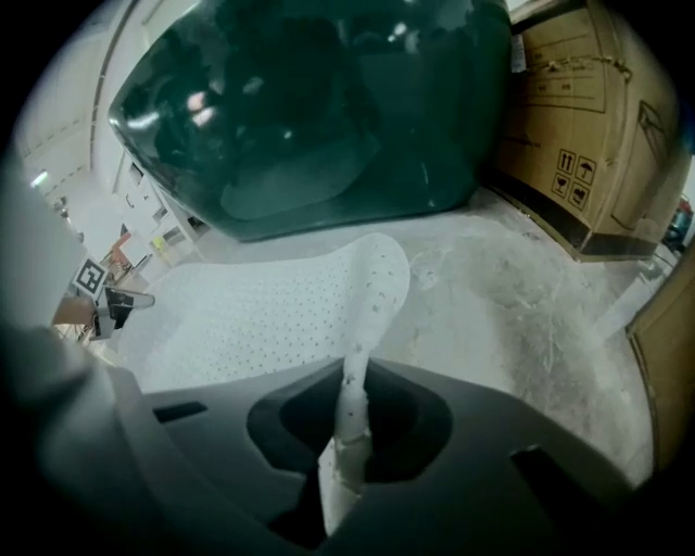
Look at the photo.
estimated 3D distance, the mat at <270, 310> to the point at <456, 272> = 0.29 m.
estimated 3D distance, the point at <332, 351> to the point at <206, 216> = 0.54 m.
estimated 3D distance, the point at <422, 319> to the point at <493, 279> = 0.13 m.
